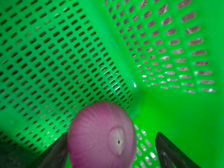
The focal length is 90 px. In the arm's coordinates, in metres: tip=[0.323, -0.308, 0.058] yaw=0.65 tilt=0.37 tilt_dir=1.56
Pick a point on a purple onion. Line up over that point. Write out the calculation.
Purple onion: at (101, 135)
Where the gripper would land: (111, 138)
Gap right in the picture ≈ -0.010 m
Gap up in the picture ≈ 0.011 m
Picture right, in the arm's axes = (cos(yaw), sin(yaw)) = (cos(0.65), sin(0.65)) = (0.796, 0.605)
Picture up, in the arm's axes = (-sin(yaw), cos(yaw)) = (-0.605, 0.796)
Move = gap right · picture right + gap up · picture up = -0.010 · (0.796, 0.605) + 0.011 · (-0.605, 0.796) = (-0.015, 0.003) m
Target = tip + move = (0.323, -0.308) + (-0.015, 0.003) = (0.308, -0.305) m
Distance to move = √((-0.015)² + 0.003²) = 0.015 m
Lined up to begin with (within 0.02 m)? 0.015 < 0.02, so yes
